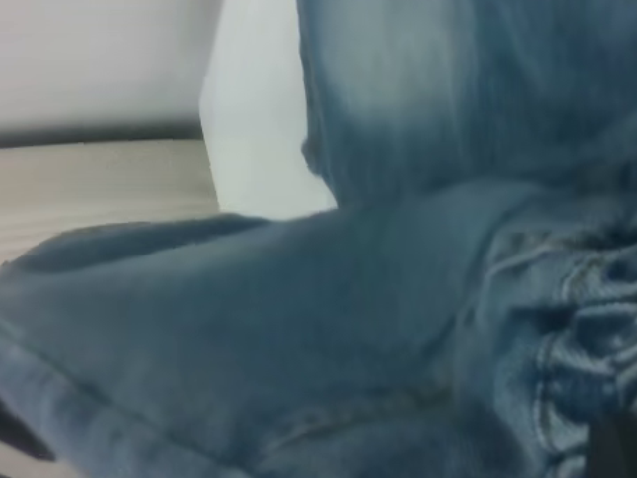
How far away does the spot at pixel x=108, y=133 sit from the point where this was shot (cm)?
Somewhere near 117.2 cm.
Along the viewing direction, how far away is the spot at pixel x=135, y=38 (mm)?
Its depth is about 952 mm.
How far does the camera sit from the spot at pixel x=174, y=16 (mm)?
925 mm from the camera.
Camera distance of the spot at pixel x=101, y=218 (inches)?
Roughly 42.4 in from the viewpoint.
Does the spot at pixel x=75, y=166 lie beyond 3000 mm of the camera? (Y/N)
N
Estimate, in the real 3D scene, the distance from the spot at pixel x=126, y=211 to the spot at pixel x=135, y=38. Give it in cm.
Roughly 23.8 cm.
